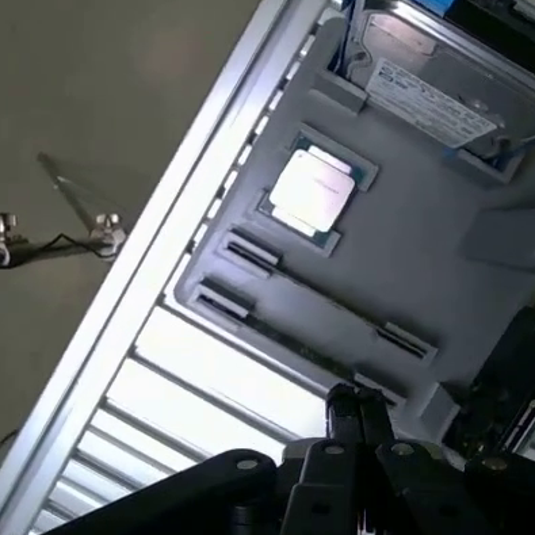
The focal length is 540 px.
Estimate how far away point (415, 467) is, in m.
0.104
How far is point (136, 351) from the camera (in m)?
0.352
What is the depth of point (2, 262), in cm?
51.1
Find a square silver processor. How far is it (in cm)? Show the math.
Location: (313, 190)
Opposite edges: (292, 226), (331, 156)
Span in the image = √((331 − 292)² + (226 − 156)²) = 80 px
True span ≈ 4.8 cm
Distance from the camera = focal length × true span / span in the image = 540 × 4.8 / 80 = 32.4 cm
